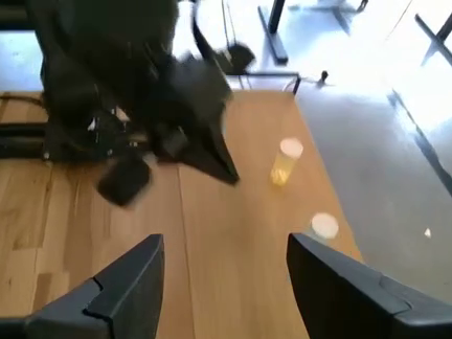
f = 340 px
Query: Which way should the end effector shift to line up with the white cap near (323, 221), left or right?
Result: right
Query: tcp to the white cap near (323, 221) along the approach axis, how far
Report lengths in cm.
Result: approximately 20.5 centimetres
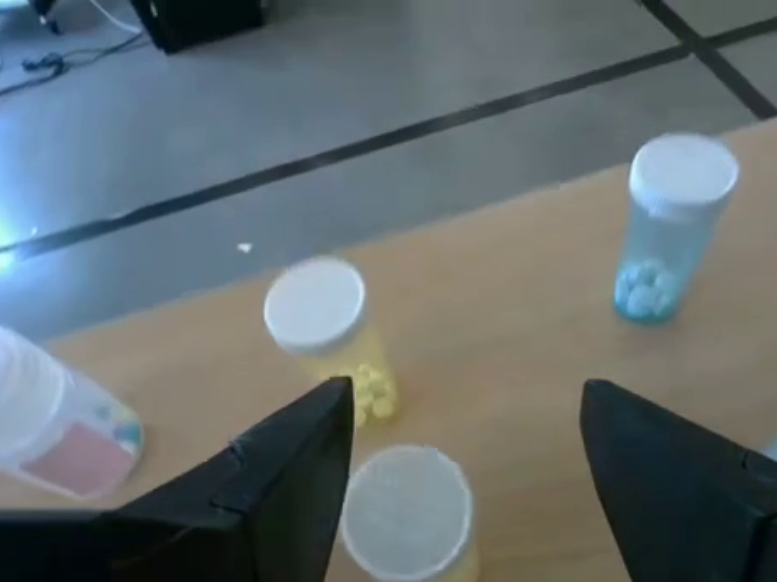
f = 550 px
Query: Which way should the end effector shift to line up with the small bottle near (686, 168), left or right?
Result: right
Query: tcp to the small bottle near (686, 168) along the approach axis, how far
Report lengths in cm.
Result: approximately 5.5 centimetres
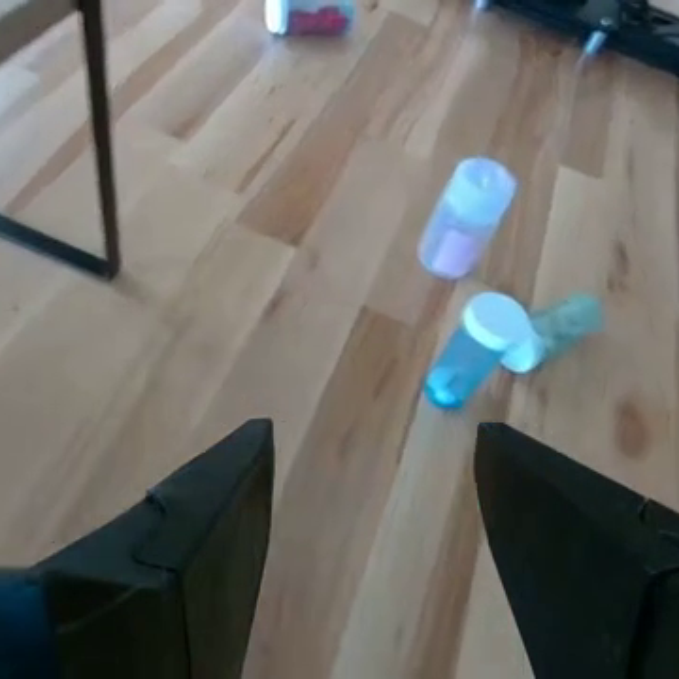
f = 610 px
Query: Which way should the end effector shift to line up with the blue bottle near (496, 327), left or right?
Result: right
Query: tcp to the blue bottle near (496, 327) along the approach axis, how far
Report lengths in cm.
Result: approximately 14.2 centimetres
